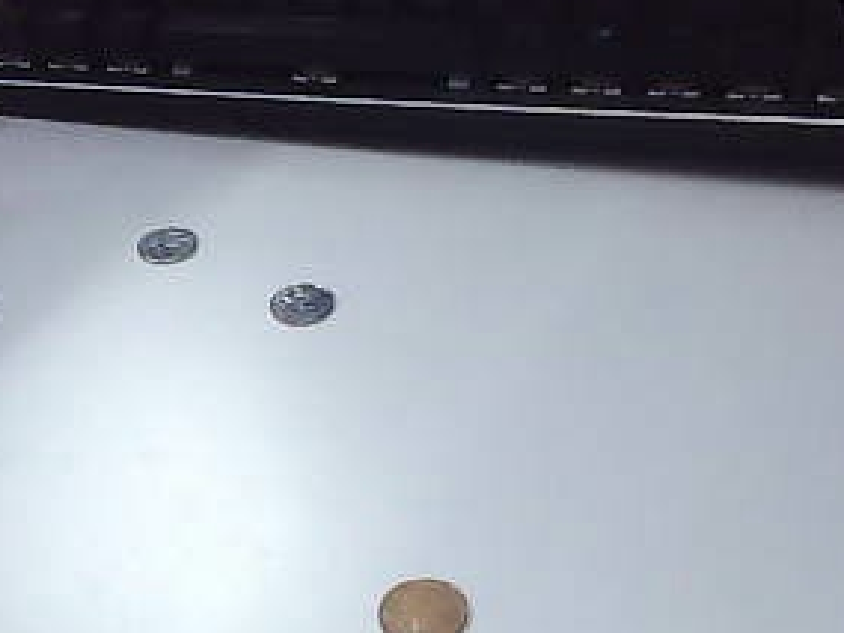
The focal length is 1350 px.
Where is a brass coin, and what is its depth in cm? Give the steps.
Location: (423, 610)
Edge pixels: (378, 613), (468, 613)
Apparent size = 468 − 378 = 90 px
Physical size ≈ 2.0 cm
Depth = focal length × physical size ÷ apparent size = 1350 × 2.0 ÷ 90 = 30.0 cm
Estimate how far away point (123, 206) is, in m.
0.44
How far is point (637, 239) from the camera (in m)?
0.40
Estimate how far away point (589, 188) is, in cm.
42.4
